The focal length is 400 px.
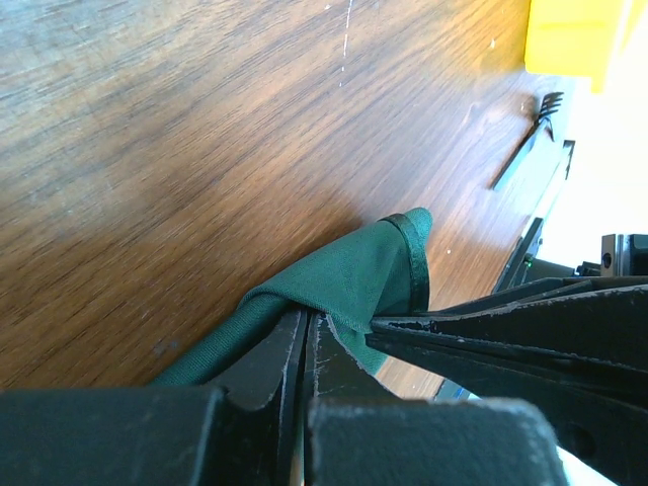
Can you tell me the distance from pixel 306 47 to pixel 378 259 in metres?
0.078

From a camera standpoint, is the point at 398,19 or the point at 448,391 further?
the point at 448,391

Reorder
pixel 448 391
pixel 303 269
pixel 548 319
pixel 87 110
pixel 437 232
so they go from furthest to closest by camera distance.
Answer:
pixel 448 391 → pixel 437 232 → pixel 303 269 → pixel 548 319 → pixel 87 110

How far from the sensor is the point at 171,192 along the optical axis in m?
0.100

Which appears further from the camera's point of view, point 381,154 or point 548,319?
point 381,154

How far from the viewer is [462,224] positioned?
300 mm

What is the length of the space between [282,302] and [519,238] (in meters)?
0.469

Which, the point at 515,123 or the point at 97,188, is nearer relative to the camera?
the point at 97,188

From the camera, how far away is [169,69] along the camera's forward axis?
9.1 centimetres

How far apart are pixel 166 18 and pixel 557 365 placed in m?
0.128

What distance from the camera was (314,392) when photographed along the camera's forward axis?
0.228 ft

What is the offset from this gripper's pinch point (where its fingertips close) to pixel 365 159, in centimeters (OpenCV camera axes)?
(2.3, -6.1, 1.9)

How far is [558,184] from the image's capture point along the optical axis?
673mm

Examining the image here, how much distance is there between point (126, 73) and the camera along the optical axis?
84 mm

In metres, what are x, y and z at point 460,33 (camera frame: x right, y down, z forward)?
(0.069, -0.114, 0.209)

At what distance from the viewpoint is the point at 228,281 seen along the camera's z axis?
12.4 centimetres

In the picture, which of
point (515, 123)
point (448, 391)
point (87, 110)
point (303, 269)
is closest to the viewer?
point (87, 110)

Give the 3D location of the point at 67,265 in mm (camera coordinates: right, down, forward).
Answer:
(-57, 4, 85)

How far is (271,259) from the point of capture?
13.7cm

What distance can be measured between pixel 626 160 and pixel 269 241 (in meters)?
0.720

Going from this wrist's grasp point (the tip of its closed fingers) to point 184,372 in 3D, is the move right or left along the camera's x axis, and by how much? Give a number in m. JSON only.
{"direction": "left", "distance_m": 0.033}

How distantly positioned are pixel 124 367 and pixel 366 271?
8.4 cm

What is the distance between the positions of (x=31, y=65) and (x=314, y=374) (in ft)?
0.258

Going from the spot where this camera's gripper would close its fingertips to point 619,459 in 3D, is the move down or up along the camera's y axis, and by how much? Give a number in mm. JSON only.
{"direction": "down", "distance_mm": 23}

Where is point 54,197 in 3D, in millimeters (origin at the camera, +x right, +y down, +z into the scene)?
(-56, -10, 79)

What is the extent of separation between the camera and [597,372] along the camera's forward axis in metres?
0.095

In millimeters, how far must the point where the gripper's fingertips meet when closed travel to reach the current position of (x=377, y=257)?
33
